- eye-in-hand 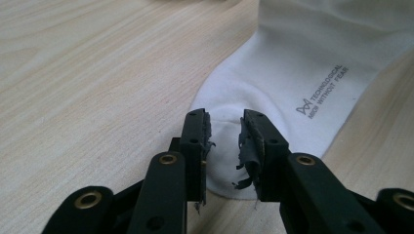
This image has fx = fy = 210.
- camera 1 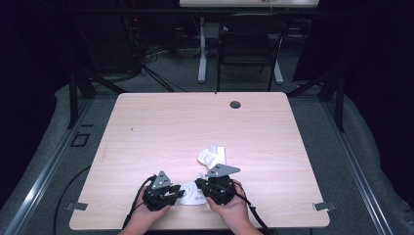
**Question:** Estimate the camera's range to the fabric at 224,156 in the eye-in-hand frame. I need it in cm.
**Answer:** 9.9 cm

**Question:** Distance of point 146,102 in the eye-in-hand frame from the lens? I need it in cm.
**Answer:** 12.4 cm

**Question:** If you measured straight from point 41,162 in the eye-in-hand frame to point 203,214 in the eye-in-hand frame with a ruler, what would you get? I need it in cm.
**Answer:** 8.2 cm

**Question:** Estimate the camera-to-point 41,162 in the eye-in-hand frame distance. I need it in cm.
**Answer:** 10.2 cm

